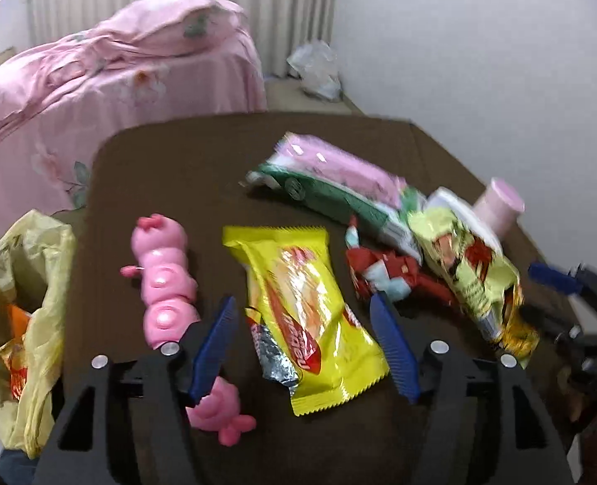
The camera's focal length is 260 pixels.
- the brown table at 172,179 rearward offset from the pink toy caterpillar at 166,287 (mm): 95
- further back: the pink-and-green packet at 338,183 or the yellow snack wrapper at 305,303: pink-and-green packet
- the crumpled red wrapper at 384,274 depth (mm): 152
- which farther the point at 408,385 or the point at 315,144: point at 315,144
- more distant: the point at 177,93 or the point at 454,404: point at 177,93
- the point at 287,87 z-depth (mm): 1718
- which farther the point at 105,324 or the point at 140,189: point at 140,189
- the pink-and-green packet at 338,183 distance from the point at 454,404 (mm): 174
